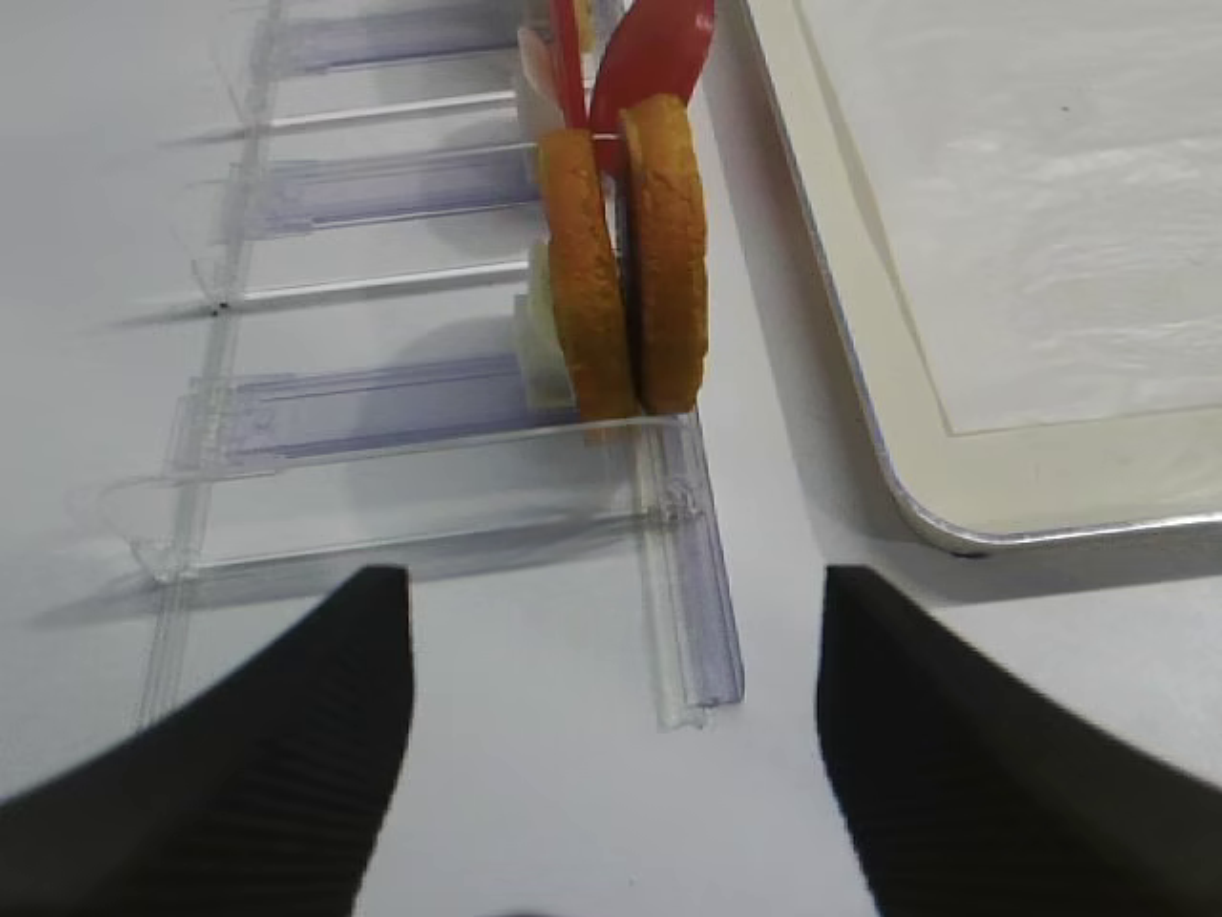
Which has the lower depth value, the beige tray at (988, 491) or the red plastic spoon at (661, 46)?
the beige tray
